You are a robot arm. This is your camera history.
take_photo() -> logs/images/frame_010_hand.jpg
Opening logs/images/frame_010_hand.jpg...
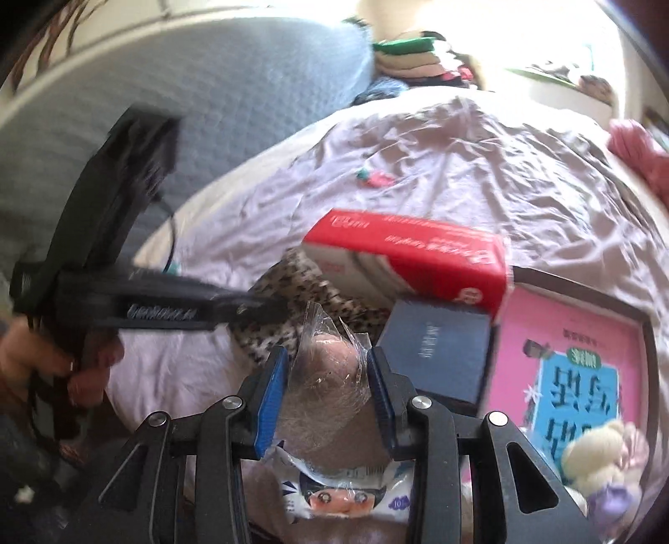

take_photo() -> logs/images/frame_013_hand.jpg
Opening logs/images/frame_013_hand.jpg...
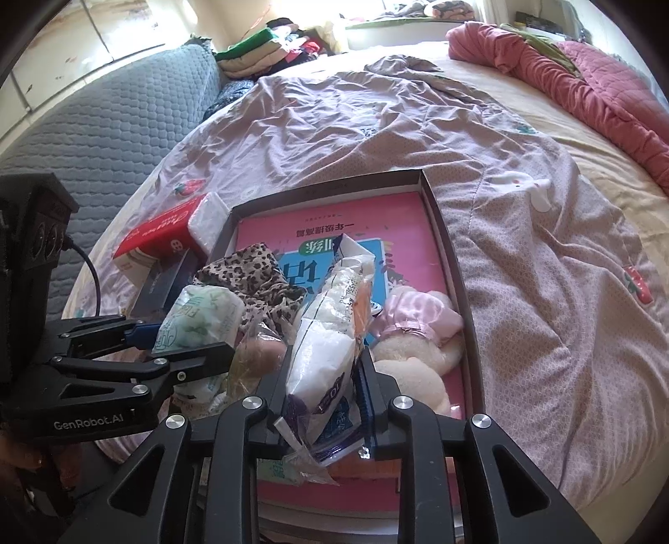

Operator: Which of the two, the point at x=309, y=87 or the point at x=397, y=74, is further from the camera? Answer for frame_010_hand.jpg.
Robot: the point at x=397, y=74
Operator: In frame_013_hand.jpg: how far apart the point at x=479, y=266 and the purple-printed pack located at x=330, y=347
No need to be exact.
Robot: approximately 16 centimeters
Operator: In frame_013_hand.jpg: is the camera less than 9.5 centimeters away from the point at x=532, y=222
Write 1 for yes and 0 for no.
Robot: 0
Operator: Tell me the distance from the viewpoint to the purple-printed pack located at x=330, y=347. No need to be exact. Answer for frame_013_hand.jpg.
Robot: approximately 9 centimeters
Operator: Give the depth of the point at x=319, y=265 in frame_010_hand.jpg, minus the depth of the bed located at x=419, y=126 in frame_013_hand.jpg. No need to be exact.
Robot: -13 centimeters
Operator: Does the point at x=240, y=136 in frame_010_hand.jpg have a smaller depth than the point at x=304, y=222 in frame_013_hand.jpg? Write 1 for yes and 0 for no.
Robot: 0
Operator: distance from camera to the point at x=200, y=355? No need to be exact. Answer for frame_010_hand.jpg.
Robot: approximately 24 centimeters
